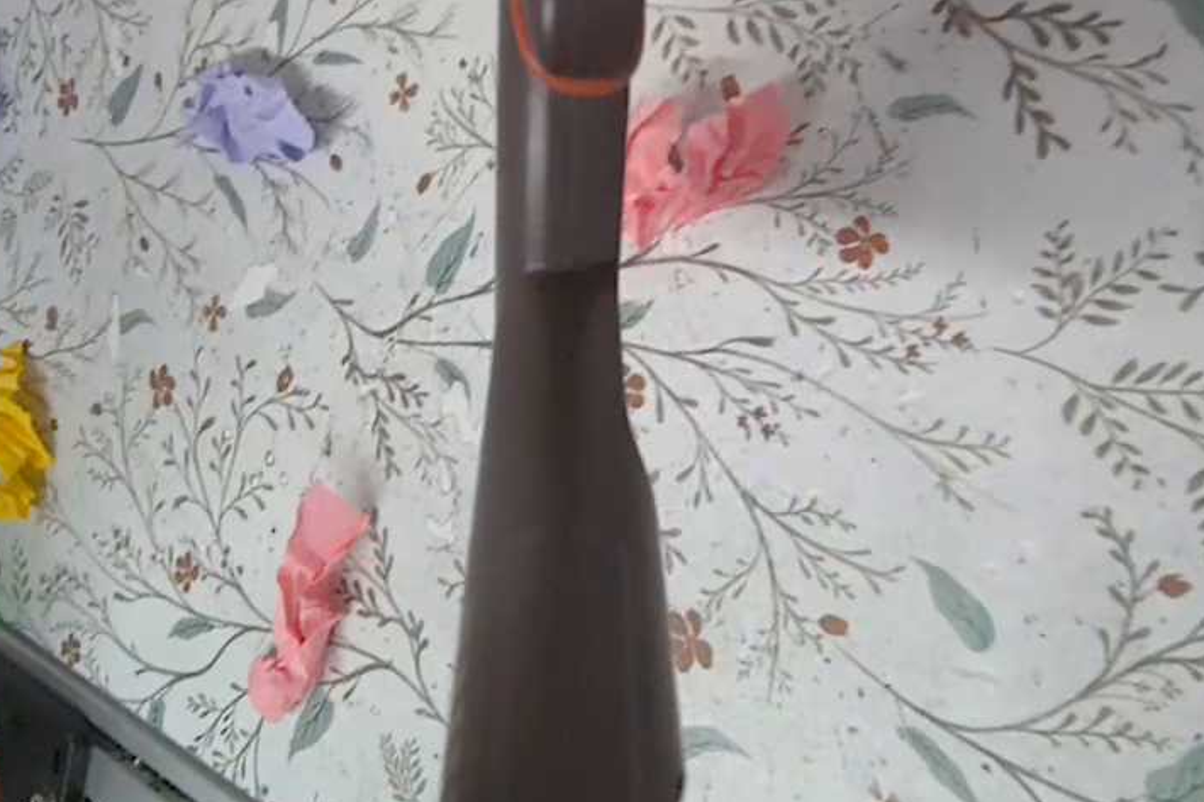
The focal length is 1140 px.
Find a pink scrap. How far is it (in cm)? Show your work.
Location: (689, 161)
Edges: (672, 97), (727, 208)
Size in pixels = √((727 − 672)² + (208 − 97)²) = 124 px
Physical size ≈ 4.0 cm
Distance = focal length × physical size / size in pixels = 1140 × 4.0 / 124 = 36.8 cm
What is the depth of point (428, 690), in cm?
40.3
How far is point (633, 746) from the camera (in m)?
0.093
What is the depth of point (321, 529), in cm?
42.2
